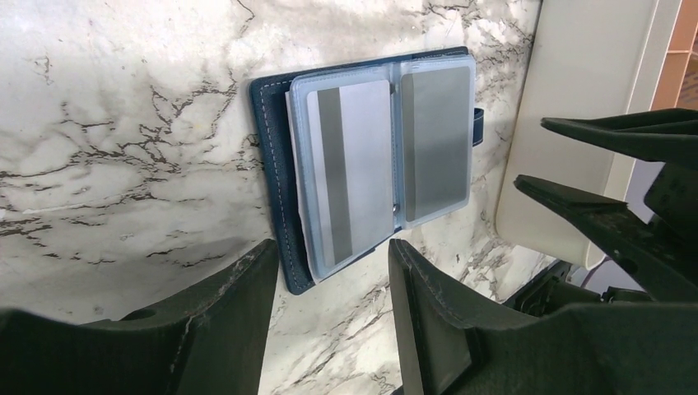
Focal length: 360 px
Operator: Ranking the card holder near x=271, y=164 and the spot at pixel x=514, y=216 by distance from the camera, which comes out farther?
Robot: spot at pixel x=514, y=216
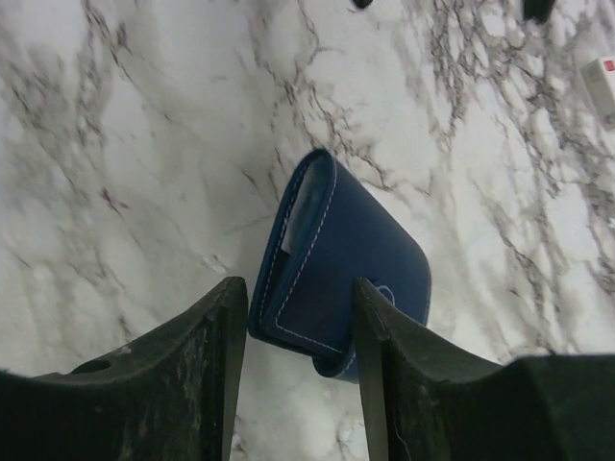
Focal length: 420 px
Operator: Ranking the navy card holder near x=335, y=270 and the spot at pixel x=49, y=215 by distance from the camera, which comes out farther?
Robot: spot at pixel x=49, y=215
